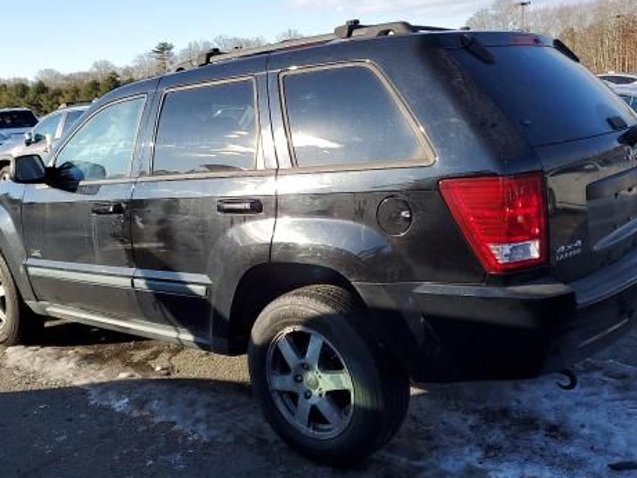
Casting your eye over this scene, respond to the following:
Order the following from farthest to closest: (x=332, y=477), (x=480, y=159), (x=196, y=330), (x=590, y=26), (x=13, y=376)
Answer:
1. (x=590, y=26)
2. (x=13, y=376)
3. (x=196, y=330)
4. (x=332, y=477)
5. (x=480, y=159)

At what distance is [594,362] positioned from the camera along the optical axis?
410 centimetres

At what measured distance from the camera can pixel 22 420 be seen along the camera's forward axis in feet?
12.9

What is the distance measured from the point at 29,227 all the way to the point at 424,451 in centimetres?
308

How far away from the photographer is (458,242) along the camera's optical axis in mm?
2657

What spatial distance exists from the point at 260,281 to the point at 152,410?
116cm

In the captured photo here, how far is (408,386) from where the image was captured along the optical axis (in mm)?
3100

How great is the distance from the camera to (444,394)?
3859 millimetres

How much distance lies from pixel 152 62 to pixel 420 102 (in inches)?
1878

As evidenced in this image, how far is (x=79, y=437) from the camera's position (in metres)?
3.67

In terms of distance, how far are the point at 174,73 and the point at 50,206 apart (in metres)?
1.33

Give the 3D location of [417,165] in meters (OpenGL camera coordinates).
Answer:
(0.40, 0.30, -2.74)

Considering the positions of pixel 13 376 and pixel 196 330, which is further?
pixel 13 376

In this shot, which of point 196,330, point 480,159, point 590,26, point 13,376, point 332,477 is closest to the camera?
point 480,159

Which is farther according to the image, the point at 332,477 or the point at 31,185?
the point at 31,185

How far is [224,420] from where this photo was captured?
373 cm

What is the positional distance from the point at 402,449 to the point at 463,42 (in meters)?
1.93

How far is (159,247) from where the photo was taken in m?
3.75

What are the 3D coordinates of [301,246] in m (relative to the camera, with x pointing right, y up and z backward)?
(-0.07, -0.03, -3.03)

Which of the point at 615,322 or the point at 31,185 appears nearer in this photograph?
the point at 615,322

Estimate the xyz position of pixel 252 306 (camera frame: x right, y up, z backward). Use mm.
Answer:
(-348, -350, -3544)

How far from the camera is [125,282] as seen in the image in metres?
4.01

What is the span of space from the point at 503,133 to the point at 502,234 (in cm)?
41
